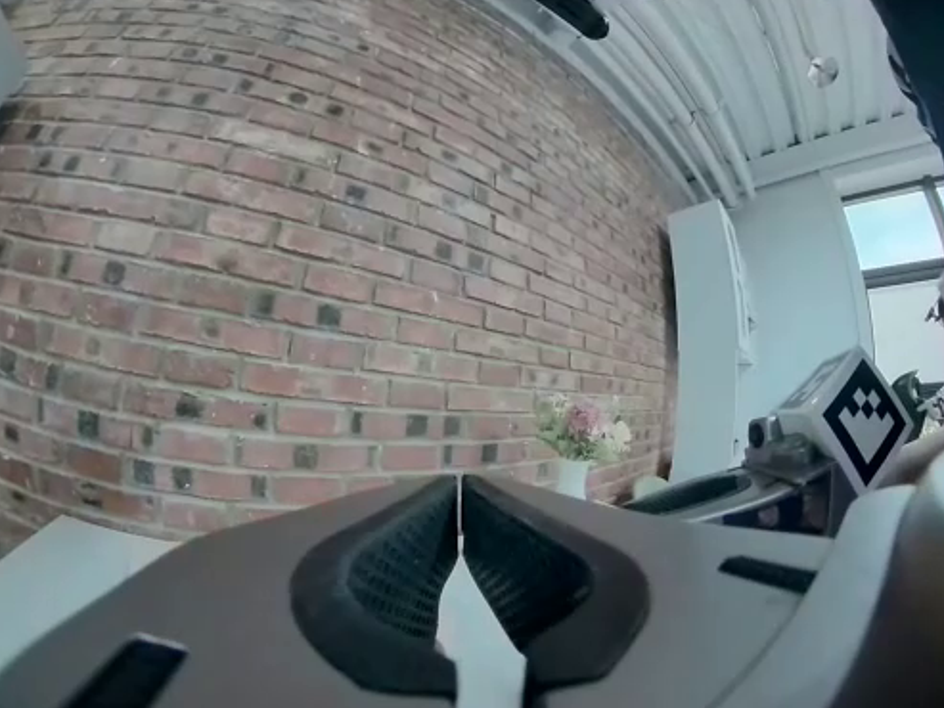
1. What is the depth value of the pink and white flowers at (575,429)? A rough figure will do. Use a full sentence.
From the lens, the pink and white flowers at (575,429) is about 18 inches away.
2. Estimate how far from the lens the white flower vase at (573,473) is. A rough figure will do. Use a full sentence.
The depth of the white flower vase at (573,473) is 19 inches.
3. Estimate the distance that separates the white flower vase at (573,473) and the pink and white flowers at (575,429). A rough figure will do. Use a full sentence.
As the crow flies, the white flower vase at (573,473) to the pink and white flowers at (575,429) is 4 inches.
